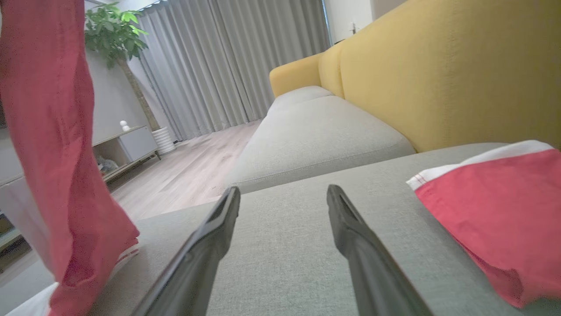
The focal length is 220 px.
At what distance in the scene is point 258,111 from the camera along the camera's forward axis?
362.4cm

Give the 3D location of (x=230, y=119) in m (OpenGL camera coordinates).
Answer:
(-0.867, 0.966, -3.708)

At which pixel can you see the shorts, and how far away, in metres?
(504,206), 0.185 metres

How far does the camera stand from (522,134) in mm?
461

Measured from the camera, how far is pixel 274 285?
21.9cm

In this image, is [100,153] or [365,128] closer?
[365,128]

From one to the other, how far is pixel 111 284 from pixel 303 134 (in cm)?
61.7

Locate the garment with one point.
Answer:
(57,154)

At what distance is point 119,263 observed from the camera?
0.322m

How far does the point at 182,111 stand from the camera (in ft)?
12.128

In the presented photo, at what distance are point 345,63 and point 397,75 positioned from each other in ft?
2.424

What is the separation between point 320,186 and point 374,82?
2.143 ft

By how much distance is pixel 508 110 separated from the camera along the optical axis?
0.443 m

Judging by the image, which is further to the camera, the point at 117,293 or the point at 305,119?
the point at 305,119

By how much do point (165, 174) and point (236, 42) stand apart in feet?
7.536

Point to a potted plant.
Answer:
[109,26]

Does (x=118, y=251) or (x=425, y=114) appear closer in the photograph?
(x=118, y=251)

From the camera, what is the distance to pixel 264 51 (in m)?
3.249

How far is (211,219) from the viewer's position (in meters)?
0.088

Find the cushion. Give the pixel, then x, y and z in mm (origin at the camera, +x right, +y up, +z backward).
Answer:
(289, 245), at (10, -85, -263)

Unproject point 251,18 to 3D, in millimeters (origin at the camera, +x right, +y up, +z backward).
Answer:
(-425, 2278, -3077)
